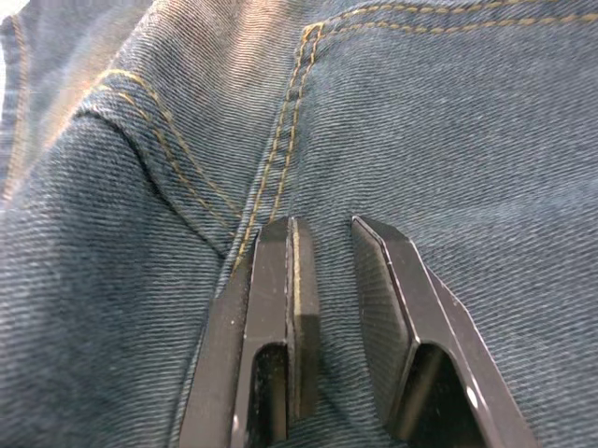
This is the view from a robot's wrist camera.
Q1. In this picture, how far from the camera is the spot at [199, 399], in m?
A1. 0.055 meters.

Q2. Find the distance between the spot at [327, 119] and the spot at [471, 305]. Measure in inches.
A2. 2.5 inches.

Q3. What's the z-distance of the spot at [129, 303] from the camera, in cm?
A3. 7.9 centimeters.

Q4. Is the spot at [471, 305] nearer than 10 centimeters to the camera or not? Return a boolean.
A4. True

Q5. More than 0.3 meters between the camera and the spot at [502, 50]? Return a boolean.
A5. False

